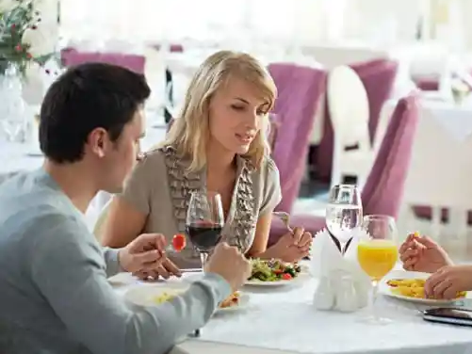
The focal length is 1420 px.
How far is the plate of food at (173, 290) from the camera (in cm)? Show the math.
Edge pixels: (124, 293), (247, 297)
Physical span ~ 23.7 cm
Apparent span = sqrt((247 - 124)**2 + (297 - 293)**2) = 123 px
Depth = focal length * physical span / apparent span = 1420 * 23.7 / 123 = 273.6 cm
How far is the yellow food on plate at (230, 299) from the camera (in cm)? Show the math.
Edge pixels: (220, 307), (239, 292)
Physical span ~ 4.7 cm
Apparent span = sqrt((239 - 220)**2 + (307 - 292)**2) = 24 px
Depth = focal length * physical span / apparent span = 1420 * 4.7 / 24 = 278.1 cm
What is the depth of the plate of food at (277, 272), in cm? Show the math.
Edge pixels: (251, 271), (301, 272)
Physical span ~ 10.7 cm
Apparent span = sqrt((301 - 251)**2 + (272 - 271)**2) = 50 px
Depth = focal length * physical span / apparent span = 1420 * 10.7 / 50 = 303.9 cm
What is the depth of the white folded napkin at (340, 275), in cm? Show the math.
Edge pixels: (326, 229), (326, 310)
Physical span ~ 15.7 cm
Apparent span = 310 - 229 = 81 px
Depth = focal length * physical span / apparent span = 1420 * 15.7 / 81 = 275.2 cm
